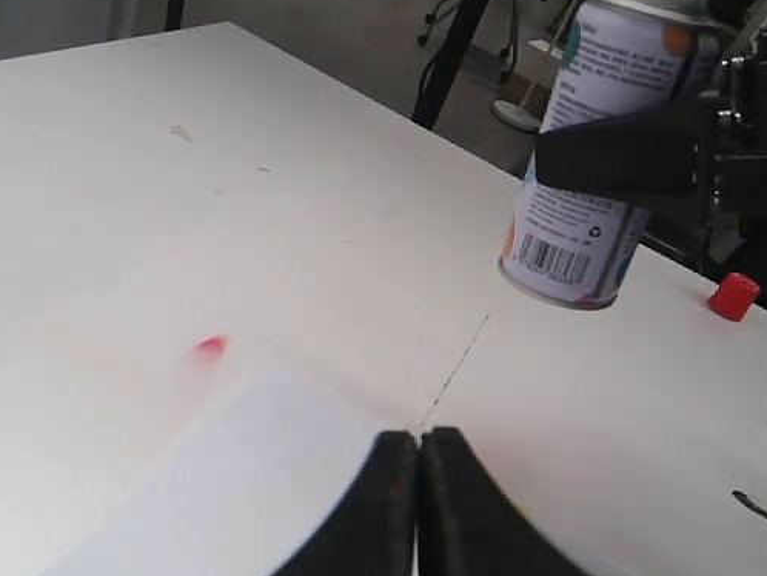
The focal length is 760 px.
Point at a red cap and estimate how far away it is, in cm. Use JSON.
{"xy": [733, 293], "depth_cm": 71.5}
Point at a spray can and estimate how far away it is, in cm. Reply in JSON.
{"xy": [559, 242], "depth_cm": 28.2}
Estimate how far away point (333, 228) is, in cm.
57.3
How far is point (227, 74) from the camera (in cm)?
72.8
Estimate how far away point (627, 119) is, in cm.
24.7
